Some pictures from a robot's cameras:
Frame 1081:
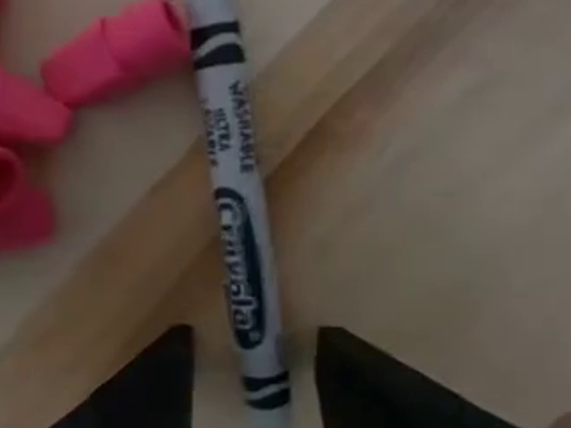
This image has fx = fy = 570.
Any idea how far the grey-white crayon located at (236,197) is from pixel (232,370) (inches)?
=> 1.4 inches
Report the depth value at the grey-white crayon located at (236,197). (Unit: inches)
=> 3.8 inches
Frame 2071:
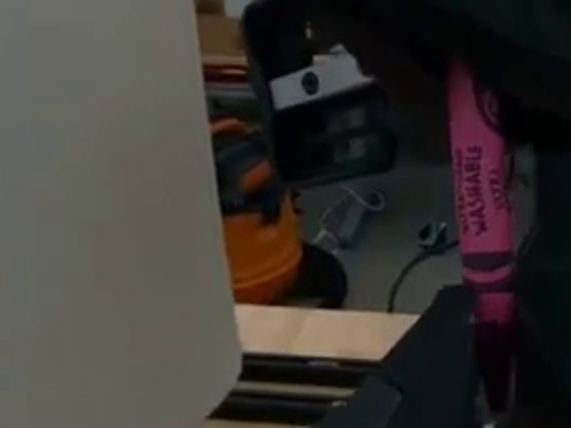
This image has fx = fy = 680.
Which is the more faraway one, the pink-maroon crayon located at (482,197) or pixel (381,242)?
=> Pixel (381,242)
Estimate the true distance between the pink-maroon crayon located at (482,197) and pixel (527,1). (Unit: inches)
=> 1.2 inches
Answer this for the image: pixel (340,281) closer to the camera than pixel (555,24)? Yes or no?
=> No
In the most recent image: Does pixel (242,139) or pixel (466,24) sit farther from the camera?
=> Pixel (242,139)
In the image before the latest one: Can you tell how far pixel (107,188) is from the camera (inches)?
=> 3.9 inches
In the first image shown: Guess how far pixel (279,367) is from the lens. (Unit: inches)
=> 4.1 inches
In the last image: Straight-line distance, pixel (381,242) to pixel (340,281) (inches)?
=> 18.4 inches
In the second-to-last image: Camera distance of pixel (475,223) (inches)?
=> 4.4 inches
